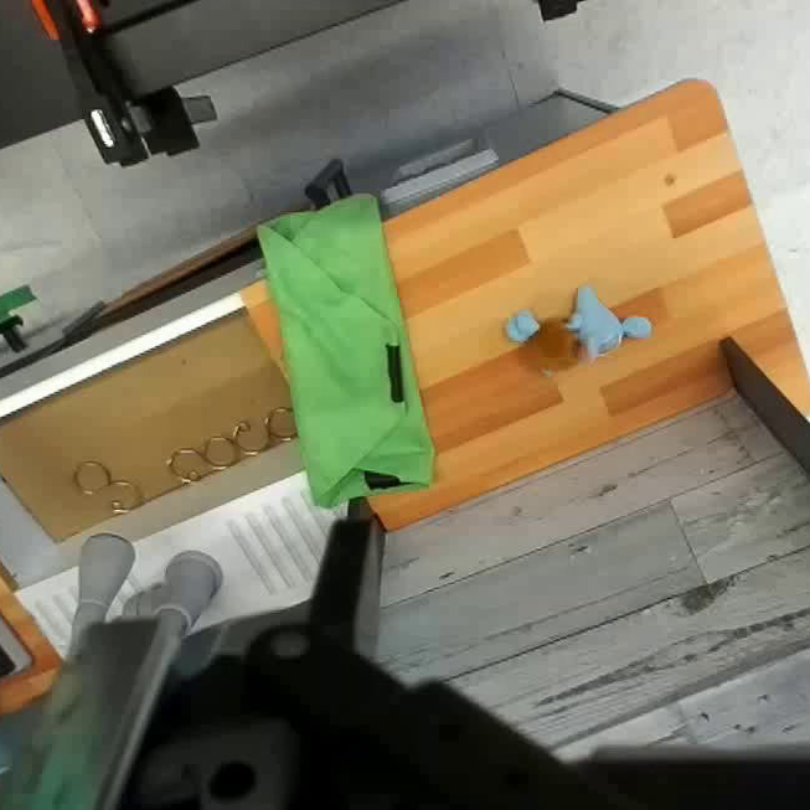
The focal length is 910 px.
Checking: how far is the green cloth at column 341, row 346 from the countertop at column 603, row 237? I need it in centimeters. Reply in plain English.
=> Measured in 3D, the distance from the green cloth at column 341, row 346 to the countertop at column 603, row 237 is 22.2 cm.
Is the width of the green cloth at column 341, row 346 above 20 cm?
=> no
How long is the green cloth at column 341, row 346 please? I need it in centimeters. Reply in plain English.
=> Judging from the image, the green cloth at column 341, row 346 is about 23.7 cm long.
i need the depth for the green cloth at column 341, row 346
I need it in centimeters. Reply in plain English.
=> In camera coordinates, the green cloth at column 341, row 346 has a depth of 72.3 cm.
